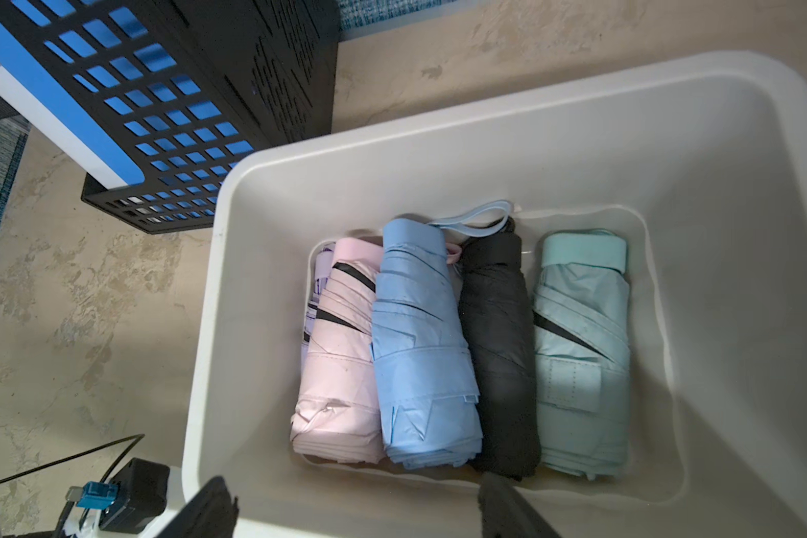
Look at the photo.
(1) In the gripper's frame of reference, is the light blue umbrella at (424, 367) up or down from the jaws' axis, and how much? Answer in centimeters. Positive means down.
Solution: 4.0
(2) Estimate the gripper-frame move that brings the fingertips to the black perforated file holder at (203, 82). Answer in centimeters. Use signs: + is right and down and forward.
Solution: (-10.2, -10.8, 19.7)
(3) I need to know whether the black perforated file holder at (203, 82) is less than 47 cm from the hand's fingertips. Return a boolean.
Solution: true
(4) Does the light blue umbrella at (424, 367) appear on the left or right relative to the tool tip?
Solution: right
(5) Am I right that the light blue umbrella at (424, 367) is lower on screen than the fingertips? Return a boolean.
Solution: false
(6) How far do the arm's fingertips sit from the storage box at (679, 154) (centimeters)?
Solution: 24.1
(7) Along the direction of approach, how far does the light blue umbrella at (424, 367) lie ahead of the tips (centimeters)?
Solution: 11.2
